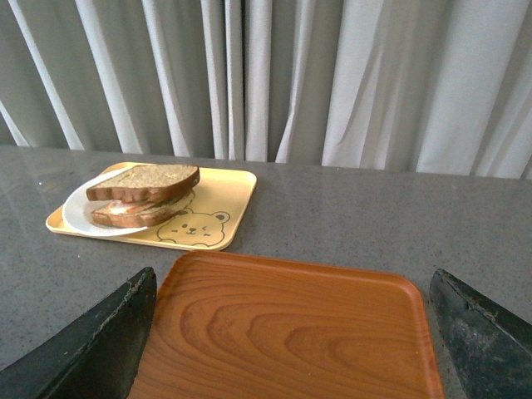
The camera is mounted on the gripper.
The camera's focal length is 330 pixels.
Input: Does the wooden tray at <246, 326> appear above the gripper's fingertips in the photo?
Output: No
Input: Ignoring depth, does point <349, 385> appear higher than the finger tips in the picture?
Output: No
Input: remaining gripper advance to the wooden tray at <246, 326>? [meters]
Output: 0.171 m
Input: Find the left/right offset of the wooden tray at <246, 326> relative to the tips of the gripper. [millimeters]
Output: Left 30 mm
